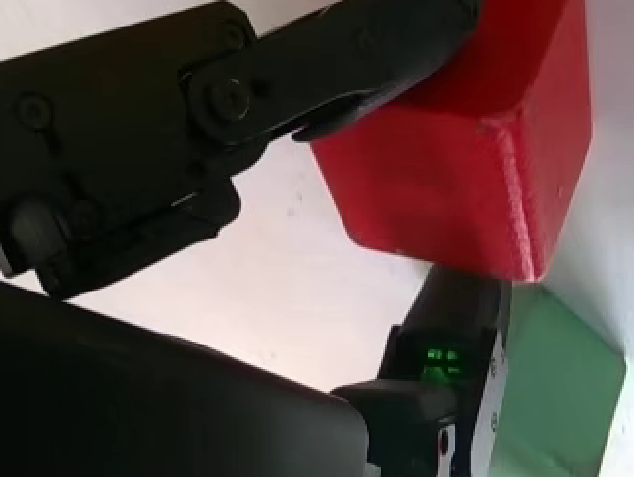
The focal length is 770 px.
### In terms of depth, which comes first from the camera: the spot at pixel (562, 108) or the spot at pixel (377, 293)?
The spot at pixel (562, 108)

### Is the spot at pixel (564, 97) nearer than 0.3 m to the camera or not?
Yes

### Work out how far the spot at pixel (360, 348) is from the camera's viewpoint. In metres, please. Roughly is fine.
0.34 m

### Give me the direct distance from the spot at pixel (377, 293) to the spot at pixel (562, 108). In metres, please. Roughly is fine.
0.15 m

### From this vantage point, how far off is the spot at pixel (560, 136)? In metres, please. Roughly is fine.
0.15 m

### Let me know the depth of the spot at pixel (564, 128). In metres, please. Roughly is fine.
0.15 m

